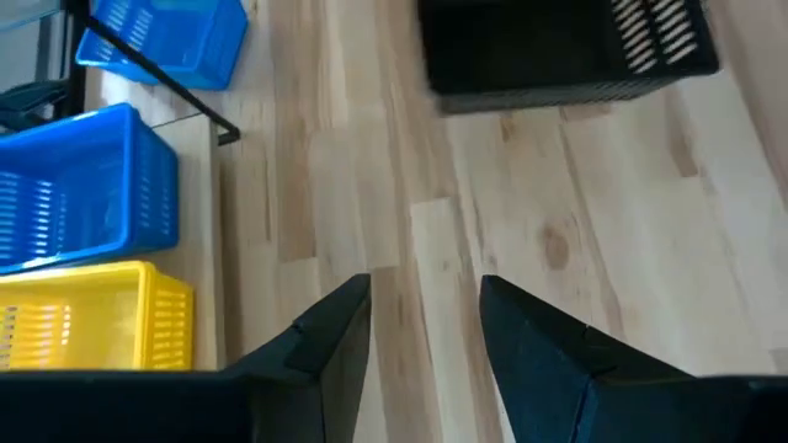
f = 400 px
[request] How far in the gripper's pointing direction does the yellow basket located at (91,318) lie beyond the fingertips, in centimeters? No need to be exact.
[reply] Still 19 centimeters.
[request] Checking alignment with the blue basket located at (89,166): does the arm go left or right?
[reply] Easy: left.
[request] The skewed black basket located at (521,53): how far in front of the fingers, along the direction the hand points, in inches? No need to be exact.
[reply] 11 inches in the pointing direction.
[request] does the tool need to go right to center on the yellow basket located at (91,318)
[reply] No.
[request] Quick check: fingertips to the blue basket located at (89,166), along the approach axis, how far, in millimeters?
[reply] Roughly 257 millimeters.
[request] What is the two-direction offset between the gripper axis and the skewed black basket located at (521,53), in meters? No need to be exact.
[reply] Move the gripper 0.10 meters to the right and 0.08 meters up.
